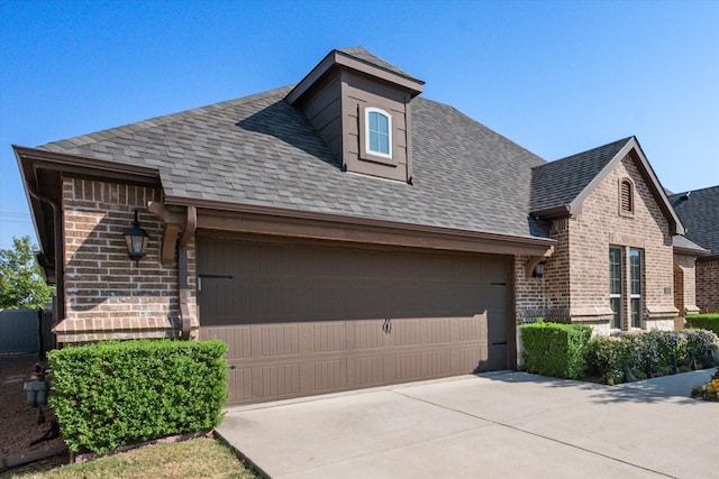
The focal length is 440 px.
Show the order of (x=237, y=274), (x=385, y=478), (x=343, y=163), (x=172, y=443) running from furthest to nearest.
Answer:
(x=343, y=163) > (x=237, y=274) > (x=172, y=443) > (x=385, y=478)

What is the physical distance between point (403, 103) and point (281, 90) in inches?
118

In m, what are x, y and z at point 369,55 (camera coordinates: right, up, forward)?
(0.21, 3.96, 9.49)

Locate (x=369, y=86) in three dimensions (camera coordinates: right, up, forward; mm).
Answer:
(192, 3073, 8891)

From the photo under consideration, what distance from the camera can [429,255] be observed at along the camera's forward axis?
28.0 feet

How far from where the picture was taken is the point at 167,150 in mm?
6531

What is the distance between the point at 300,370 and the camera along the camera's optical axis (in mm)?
7004

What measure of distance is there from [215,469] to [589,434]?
418cm

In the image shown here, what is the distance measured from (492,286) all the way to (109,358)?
723 cm

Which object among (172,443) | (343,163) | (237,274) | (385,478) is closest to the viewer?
(385,478)

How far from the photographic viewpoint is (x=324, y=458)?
4484 mm

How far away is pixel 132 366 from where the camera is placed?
4.84 m

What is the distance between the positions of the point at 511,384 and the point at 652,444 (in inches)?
132

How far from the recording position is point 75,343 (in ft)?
17.2

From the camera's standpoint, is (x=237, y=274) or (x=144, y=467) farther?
(x=237, y=274)

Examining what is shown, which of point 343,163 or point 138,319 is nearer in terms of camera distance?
point 138,319

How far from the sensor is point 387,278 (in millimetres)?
8016

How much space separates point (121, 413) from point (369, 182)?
5.46m

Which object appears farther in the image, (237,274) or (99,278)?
(237,274)

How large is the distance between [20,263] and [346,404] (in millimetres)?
33136

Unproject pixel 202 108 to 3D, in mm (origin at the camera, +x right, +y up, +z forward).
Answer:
(-2936, 2463, 8281)

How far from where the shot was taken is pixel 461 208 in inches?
356

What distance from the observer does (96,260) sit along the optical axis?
5488mm
